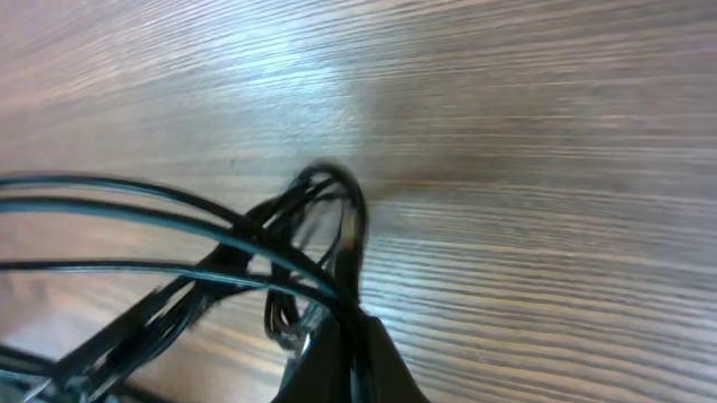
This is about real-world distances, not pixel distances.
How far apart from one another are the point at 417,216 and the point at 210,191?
16.9 cm

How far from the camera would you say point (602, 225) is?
0.17m

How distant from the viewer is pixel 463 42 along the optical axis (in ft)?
0.56

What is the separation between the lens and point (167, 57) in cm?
26.8

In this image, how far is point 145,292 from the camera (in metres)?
0.38

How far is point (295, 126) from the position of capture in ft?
0.76

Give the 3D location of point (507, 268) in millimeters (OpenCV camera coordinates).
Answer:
(78, 35, 192)

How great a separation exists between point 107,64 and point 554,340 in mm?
384

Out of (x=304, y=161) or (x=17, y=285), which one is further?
(x=17, y=285)

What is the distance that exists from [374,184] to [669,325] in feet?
0.51

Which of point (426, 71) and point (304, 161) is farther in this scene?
point (304, 161)

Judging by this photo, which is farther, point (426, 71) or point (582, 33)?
point (426, 71)

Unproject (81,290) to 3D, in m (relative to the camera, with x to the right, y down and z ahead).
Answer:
(-0.353, 0.114, 0.460)

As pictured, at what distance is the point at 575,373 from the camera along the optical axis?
191mm

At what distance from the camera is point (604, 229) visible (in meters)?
0.17

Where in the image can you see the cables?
[324, 212]

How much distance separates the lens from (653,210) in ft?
0.51

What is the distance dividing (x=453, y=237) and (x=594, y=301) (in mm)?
73
